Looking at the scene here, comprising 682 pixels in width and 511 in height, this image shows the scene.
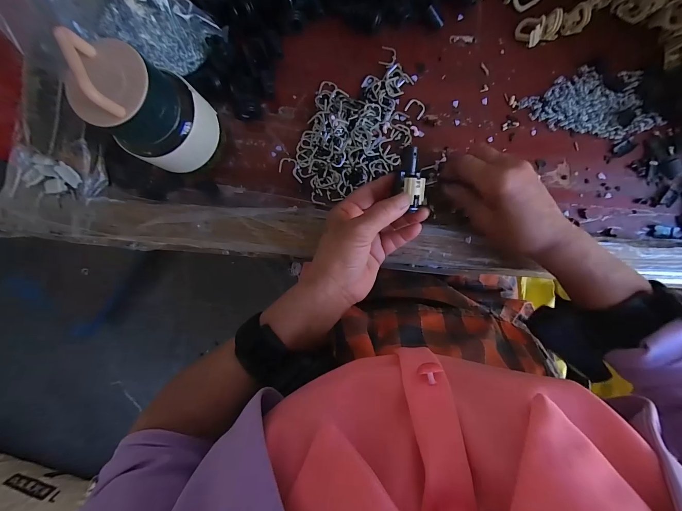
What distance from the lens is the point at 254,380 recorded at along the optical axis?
22.8 centimetres

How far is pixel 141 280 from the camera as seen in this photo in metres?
1.014

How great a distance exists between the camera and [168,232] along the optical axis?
29.3 centimetres

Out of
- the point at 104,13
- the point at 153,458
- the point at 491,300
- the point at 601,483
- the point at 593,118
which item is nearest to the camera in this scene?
the point at 601,483

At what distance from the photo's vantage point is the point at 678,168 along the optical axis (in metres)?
0.302

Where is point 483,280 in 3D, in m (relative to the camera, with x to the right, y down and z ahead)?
(0.198, 0.035, 0.407)

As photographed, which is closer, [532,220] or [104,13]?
[532,220]

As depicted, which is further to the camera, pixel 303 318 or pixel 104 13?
pixel 104 13

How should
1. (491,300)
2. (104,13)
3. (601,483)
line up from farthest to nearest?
(491,300), (104,13), (601,483)

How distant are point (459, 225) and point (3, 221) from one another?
1.551ft

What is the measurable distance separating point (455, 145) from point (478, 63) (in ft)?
0.296

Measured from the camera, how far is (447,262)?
0.958 feet

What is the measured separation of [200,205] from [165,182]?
5.2 cm

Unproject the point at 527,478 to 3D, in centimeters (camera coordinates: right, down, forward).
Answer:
(7.2, 8.6, 11.2)

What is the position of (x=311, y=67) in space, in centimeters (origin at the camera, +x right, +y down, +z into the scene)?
(-3.2, -20.0, 31.1)

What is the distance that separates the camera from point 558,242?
226 mm

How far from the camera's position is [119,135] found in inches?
9.18

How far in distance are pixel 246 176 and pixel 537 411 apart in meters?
0.304

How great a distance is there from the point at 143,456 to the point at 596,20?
57.3 centimetres

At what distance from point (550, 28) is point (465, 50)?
0.086m

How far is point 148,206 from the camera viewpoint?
0.297 m

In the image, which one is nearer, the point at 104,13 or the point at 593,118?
the point at 104,13

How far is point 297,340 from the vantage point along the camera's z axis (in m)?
0.236
